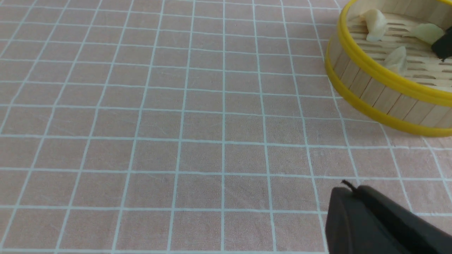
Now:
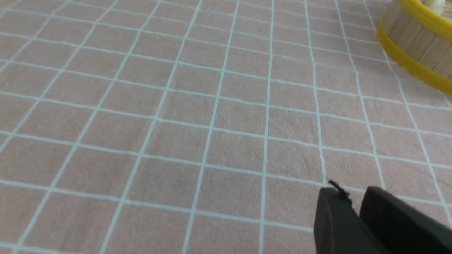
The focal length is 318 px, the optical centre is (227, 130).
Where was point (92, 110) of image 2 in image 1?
[63, 211]
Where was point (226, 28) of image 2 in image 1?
[180, 86]
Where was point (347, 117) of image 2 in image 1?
[294, 174]
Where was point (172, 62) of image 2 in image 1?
[131, 140]
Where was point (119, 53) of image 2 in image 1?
[81, 138]
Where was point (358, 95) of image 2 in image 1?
[304, 145]
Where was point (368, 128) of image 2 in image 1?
[313, 183]
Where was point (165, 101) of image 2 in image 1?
[128, 187]
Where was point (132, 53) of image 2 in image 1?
[93, 135]
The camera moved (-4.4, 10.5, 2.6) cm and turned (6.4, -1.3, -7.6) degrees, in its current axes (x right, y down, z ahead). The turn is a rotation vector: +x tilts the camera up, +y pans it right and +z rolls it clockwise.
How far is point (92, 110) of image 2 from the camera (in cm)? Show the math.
In image 1: (63, 211)
Lens distortion: small
With the camera's turn undone = (63, 211) rotated by (-6.4, 1.3, 7.6) degrees = (55, 226)
Parallax in y = 226 - 110 = 116 px
Pixels from centre = 226 - 130 = 96 px
Depth = (focal length * move down - pixels from centre * move ahead) / parallax = (318 * 10.5 - 96 * 2.6) / 116 = (3339 - 249.6) / 116 = 3089.4 / 116 = 26.6 cm
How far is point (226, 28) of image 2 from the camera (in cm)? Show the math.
In image 1: (180, 86)
Lens distortion: small
With the camera's turn undone = (180, 86) rotated by (-6.4, 1.3, 7.6) degrees = (192, 117)
Parallax in y = 117 - 28 = 89 px
Pixels from centre = 117 - 130 = -13 px
Depth = (focal length * move down - pixels from centre * move ahead) / parallax = (318 * 10.5 - (-13) * 2.6) / 89 = (3339 - (-33.8)) / 89 = 3372.8 / 89 = 37.9 cm
